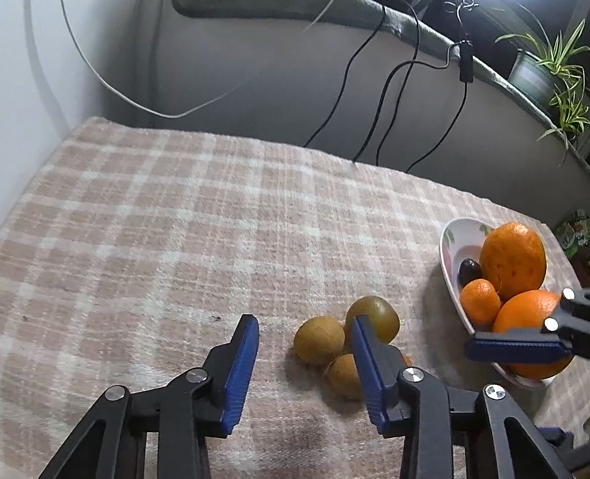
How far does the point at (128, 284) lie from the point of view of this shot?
Around 14.4 cm
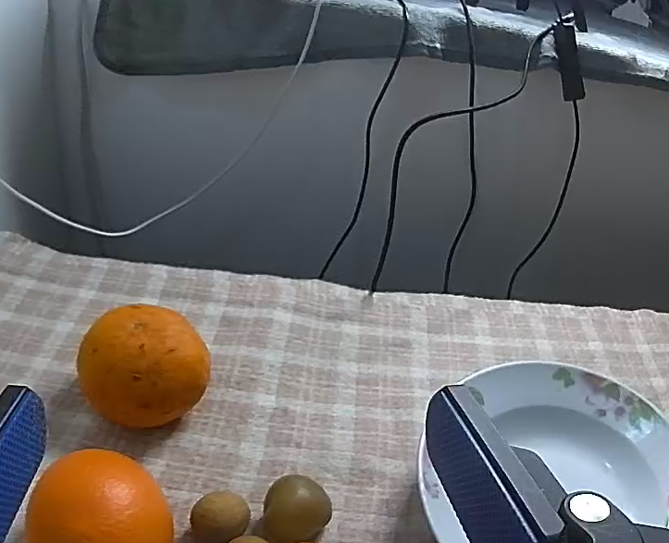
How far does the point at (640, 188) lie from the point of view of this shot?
Around 53.3 cm
